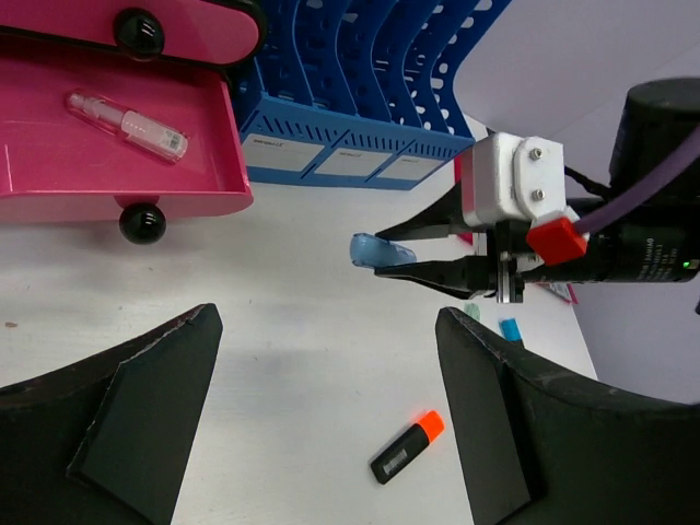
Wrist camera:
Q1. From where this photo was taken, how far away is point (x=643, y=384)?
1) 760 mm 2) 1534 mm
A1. 1

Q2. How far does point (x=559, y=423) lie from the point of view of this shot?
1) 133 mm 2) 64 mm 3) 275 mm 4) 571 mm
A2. 2

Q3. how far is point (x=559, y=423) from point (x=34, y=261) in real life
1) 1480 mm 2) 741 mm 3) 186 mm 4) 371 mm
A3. 4

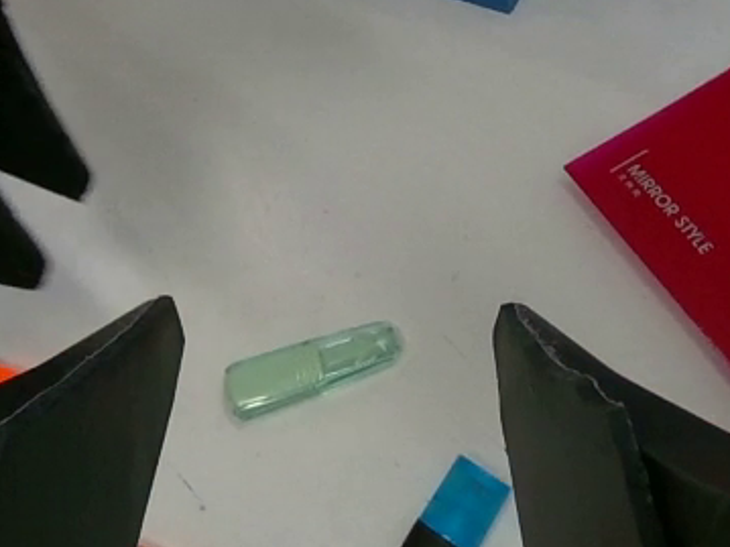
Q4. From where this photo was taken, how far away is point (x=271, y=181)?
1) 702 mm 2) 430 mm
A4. 2

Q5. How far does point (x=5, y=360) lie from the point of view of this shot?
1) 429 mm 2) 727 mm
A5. 1

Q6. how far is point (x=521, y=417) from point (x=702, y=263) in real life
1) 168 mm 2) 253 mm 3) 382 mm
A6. 2

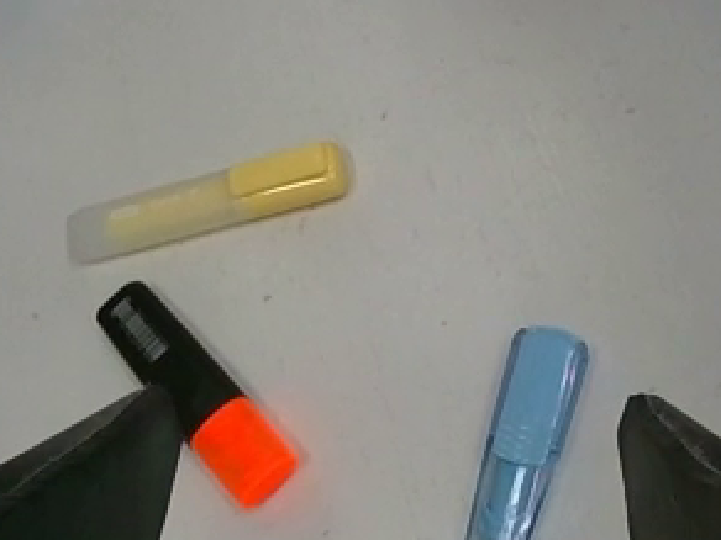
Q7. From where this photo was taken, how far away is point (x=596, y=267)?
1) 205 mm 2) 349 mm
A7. 2

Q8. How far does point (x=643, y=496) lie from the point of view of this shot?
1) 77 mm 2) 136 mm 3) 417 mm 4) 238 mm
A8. 2

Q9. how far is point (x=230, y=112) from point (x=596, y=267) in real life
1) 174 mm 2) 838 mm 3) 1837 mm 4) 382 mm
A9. 1

